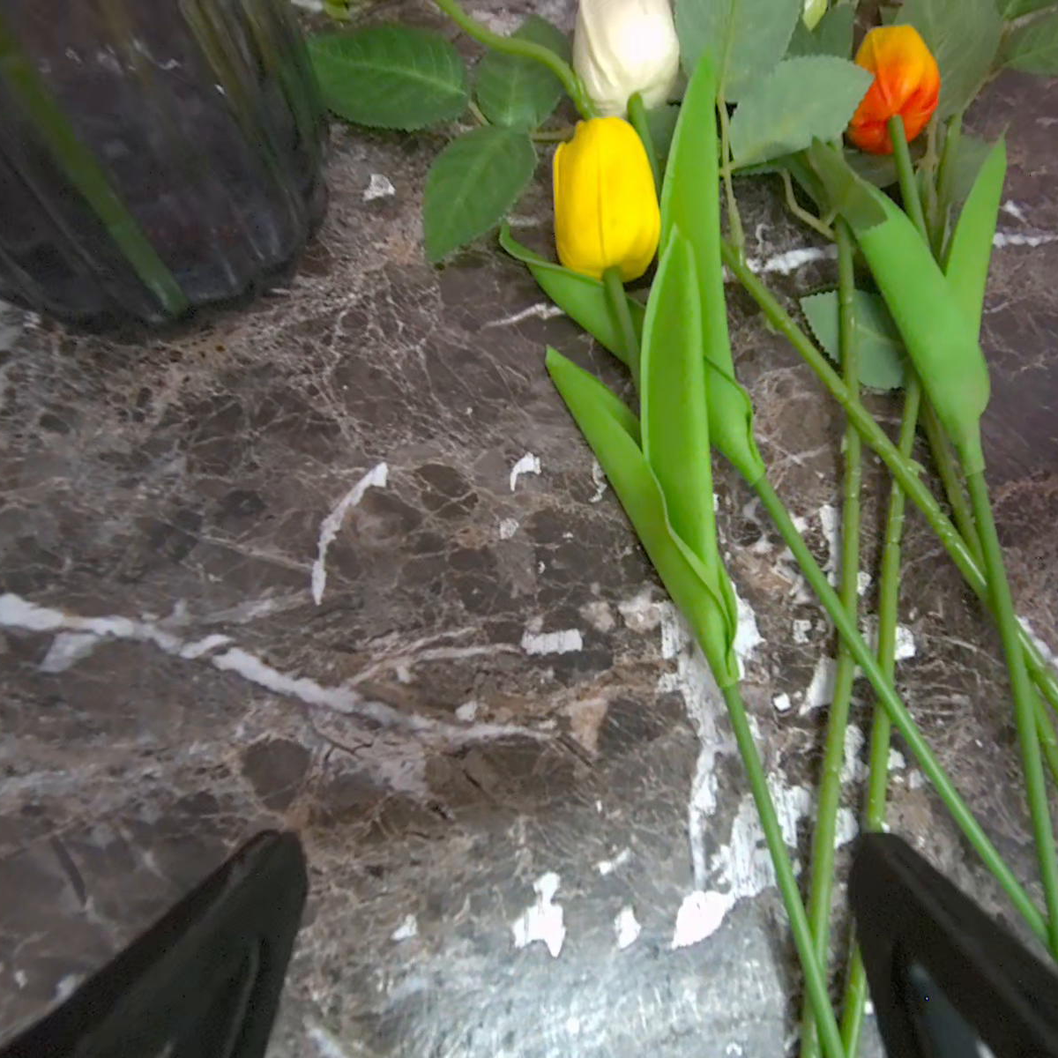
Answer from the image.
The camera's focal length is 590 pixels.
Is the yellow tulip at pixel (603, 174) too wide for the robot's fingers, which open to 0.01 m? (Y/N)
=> Y.
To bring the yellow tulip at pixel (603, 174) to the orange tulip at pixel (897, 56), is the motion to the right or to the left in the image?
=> right
